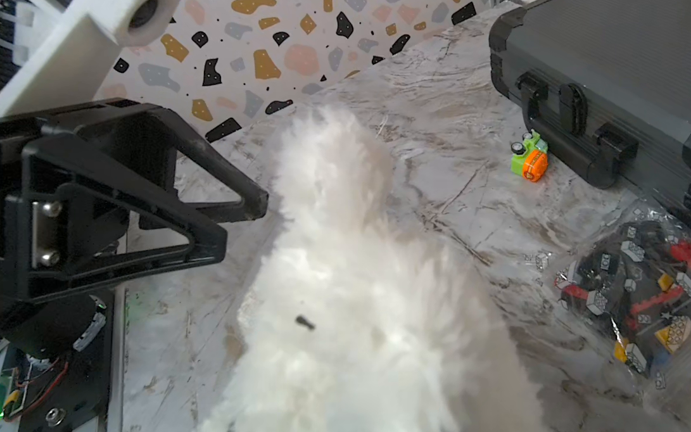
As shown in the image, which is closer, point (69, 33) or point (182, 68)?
point (69, 33)

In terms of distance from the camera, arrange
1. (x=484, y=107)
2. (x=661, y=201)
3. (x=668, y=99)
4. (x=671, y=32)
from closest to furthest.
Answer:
(x=668, y=99) → (x=661, y=201) → (x=671, y=32) → (x=484, y=107)

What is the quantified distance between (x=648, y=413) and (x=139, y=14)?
36.6 cm

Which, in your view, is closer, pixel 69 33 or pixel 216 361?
pixel 69 33

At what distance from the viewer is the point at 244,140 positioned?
0.668 m

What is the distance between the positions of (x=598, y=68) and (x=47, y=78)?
0.406 m

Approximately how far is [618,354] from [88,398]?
1.425 ft

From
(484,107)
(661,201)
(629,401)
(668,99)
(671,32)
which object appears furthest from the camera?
(484,107)

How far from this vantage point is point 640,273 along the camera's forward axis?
0.961ft

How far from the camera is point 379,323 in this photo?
0.085 meters

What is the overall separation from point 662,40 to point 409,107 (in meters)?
0.318

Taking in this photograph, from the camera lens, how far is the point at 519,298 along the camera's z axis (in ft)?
1.161

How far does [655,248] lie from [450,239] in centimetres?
17.5

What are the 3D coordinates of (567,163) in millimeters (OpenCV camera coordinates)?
(235, -51, 419)

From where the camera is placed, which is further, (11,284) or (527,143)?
(527,143)

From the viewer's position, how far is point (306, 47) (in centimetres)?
72.8

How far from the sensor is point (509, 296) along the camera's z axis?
0.358m

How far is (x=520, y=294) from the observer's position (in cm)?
35.5

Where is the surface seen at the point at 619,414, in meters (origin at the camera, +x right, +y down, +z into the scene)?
(0.184, 0.123, 0.278)

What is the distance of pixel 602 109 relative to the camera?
1.169ft

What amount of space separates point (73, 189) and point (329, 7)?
0.612 m

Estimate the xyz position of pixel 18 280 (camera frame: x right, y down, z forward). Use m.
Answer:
(-0.129, 0.022, 0.199)

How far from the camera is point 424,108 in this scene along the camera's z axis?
1.896ft
